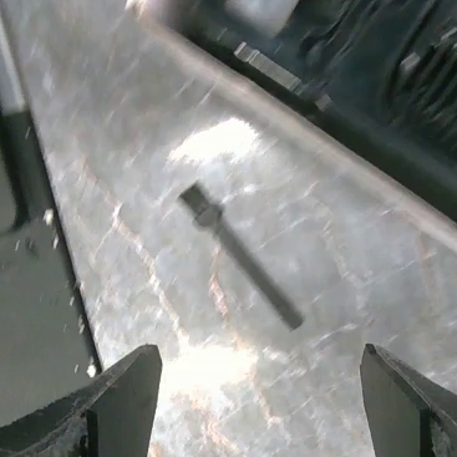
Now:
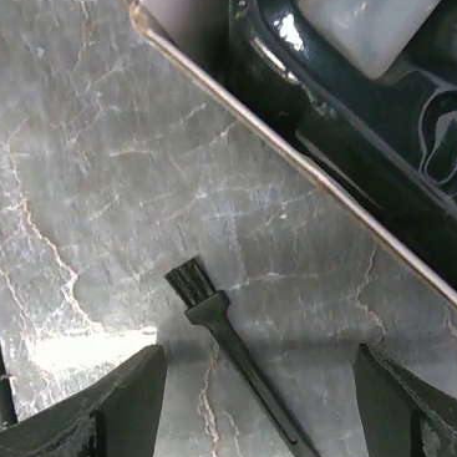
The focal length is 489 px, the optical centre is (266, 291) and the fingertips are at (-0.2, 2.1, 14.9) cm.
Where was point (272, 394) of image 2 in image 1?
[260, 274]
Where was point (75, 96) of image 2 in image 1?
[109, 87]
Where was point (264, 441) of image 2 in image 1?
[259, 310]
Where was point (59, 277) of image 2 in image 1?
[109, 207]
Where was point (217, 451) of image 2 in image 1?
[227, 321]
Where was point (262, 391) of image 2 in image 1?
[253, 273]
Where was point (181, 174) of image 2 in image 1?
[182, 128]
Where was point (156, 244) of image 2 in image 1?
[170, 177]
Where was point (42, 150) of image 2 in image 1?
[92, 124]
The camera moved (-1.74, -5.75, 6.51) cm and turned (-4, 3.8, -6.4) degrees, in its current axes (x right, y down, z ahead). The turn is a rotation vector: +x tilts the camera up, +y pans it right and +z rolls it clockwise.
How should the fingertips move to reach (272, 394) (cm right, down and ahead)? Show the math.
Same point in image 1: (260, 274)
Lens distortion: small
With the camera's turn undone = (260, 274) rotated by (4, -3.8, 6.4) degrees = (231, 237)
Disparity in y = 237 − 394 = -157 px
Pixels from centre = 237 − 291 = -54 px
Depth = (focal length × move down − pixels from centre × move ahead) / disparity = (489 × (-5.75) − (-54) × 6.51) / (-157) = (-2811.75 − (-351.54)) / (-157) = -2460.21 / (-157) = 15.7 cm
Right of the camera = (x − centre x) × depth / focal length = (272 − 266) × 15.7 / 489 = 0.2 cm
Down from the camera = (y − centre y) × depth / focal length = (394 − 291) × 15.7 / 489 = 3.3 cm
From the fingertips = (right, down, depth) − fingertips = (0.2, 3.3, 15.7) − (-0.2, 2.1, 14.9) = (0.4, 1.2, 0.8) cm
Between the fingers? maybe
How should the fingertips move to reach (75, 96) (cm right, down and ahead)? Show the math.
Same point in image 1: (109, 87)
Lens distortion: small
With the camera's turn undone = (109, 87) rotated by (4, -3.8, 6.4) degrees = (94, 21)
Disparity in y = 21 − 96 = -75 px
Pixels from centre = 21 − 291 = -270 px
Depth = (focal length × move down − pixels from centre × move ahead) / disparity = (489 × (-5.75) − (-270) × 6.51) / (-75) = (-2811.75 − (-1757.7)) / (-75) = -1054.05 / (-75) = 14.1 cm
Right of the camera = (x − centre x) × depth / focal length = (75 − 266) × 14.1 / 489 = -5.5 cm
Down from the camera = (y − centre y) × depth / focal length = (96 − 291) × 14.1 / 489 = -5.6 cm
From the fingertips = (right, down, depth) − fingertips = (-5.5, -5.6, 14.1) − (-0.2, 2.1, 14.9) = (-5.3, -7.7, -0.8) cm
Between the fingers? no
